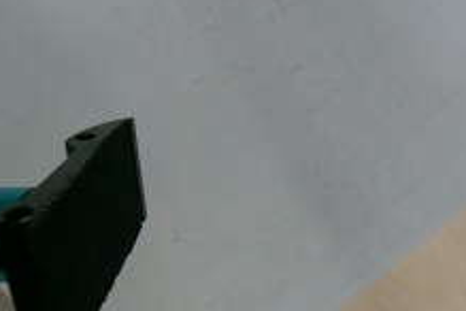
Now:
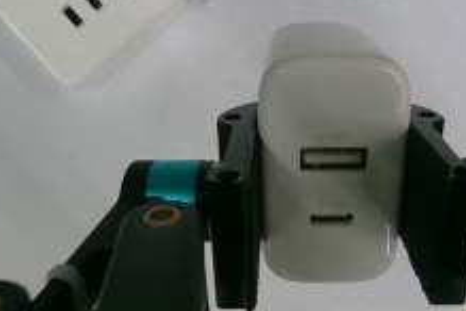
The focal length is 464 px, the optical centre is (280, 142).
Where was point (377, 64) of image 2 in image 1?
moved
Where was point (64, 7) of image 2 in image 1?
out of view
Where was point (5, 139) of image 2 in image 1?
out of view
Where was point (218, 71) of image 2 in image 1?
out of view
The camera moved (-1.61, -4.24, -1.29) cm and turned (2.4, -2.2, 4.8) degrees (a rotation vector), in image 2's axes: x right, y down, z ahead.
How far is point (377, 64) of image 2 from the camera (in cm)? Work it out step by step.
Same point in image 1: it moved, so can't triangulate
Estimated depth ≈ 9.5 cm
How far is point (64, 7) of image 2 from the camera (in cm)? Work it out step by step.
Same point in image 1: out of view, so can't triangulate
Estimated depth ≈ 25.2 cm
